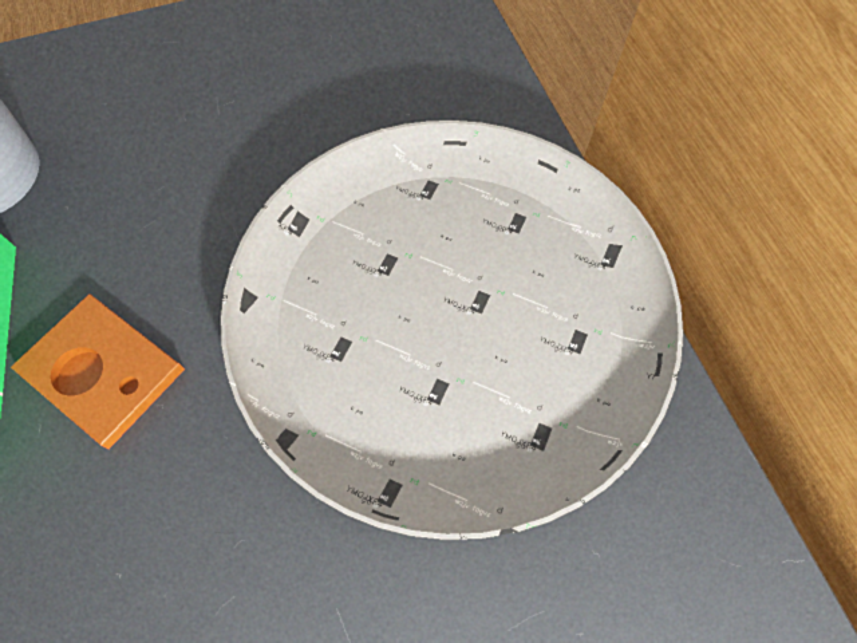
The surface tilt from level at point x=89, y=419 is 0 deg.
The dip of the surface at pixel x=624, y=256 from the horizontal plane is 33 deg.
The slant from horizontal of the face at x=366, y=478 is 25 deg.
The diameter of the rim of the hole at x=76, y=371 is 2.6 centimetres.
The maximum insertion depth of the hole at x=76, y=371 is 0.7 centimetres.
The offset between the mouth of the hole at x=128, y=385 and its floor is 0.6 centimetres.
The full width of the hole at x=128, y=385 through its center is 1.0 centimetres.
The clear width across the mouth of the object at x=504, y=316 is 23.1 centimetres.
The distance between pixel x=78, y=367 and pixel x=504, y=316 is 22.9 centimetres.
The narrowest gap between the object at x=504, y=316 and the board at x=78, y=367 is 3.0 centimetres.
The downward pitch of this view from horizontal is 66 deg.
